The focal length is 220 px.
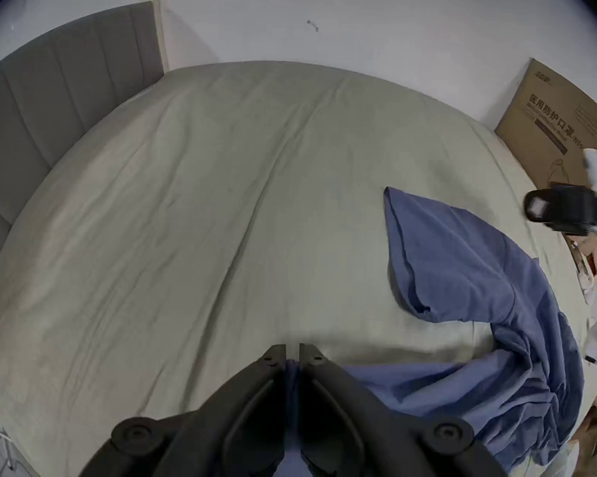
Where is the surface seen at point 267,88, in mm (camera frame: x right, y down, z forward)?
(-69, -348, 425)

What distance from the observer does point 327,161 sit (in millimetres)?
272

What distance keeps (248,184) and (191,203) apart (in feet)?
0.22

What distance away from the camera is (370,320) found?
0.537 ft

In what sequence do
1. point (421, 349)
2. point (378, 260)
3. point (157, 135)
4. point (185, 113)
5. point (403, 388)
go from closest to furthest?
point (403, 388) < point (421, 349) < point (378, 260) < point (157, 135) < point (185, 113)

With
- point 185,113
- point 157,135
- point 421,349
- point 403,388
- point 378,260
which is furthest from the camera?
point 185,113

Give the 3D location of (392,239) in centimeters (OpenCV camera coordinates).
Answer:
(9.8, 0.0, 21.2)

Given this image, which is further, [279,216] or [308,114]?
[308,114]

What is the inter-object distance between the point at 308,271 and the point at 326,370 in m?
0.11

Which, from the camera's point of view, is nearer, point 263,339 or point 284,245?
point 263,339

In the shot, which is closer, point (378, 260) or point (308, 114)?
point (378, 260)

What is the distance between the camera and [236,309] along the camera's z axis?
6.23 inches

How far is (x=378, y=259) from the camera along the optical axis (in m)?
0.20

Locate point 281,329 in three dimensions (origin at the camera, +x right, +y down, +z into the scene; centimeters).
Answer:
(-1.3, 6.9, 15.3)

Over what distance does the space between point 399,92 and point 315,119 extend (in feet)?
1.54

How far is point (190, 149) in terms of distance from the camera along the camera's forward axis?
0.27m

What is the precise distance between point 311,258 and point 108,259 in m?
0.21

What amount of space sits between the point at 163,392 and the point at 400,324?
0.20m

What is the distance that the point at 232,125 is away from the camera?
1.018 feet

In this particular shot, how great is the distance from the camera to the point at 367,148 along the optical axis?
30.4 centimetres

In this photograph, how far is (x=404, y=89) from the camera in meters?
0.61

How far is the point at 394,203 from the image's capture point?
24.1 centimetres

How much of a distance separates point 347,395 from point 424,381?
0.387 feet
